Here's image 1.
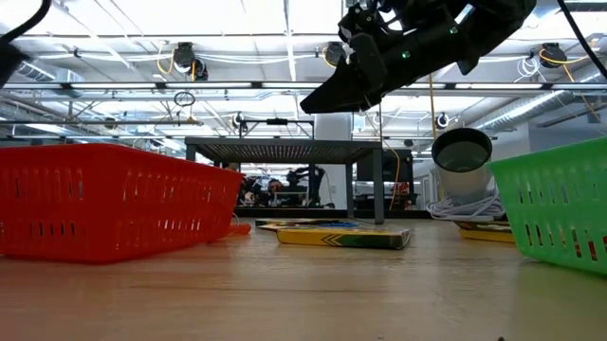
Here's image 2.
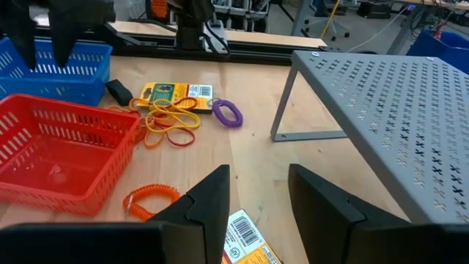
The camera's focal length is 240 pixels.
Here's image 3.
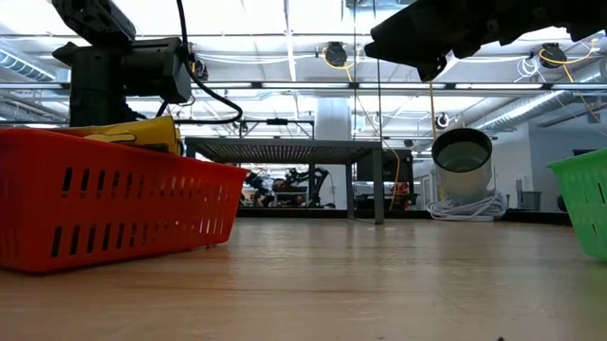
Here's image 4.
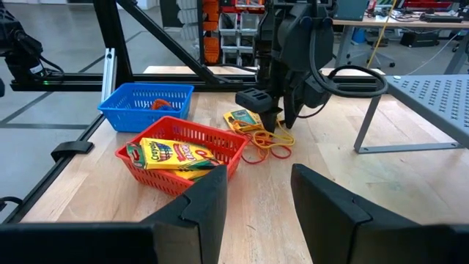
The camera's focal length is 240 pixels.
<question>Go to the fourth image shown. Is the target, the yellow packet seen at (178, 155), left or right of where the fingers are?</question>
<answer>left</answer>
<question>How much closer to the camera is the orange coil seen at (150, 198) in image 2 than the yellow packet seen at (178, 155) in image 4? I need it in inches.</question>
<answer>2.0</answer>
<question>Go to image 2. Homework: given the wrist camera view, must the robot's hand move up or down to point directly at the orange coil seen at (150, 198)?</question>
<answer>down</answer>
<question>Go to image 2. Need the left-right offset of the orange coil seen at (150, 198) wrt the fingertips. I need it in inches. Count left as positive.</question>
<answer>4.1</answer>
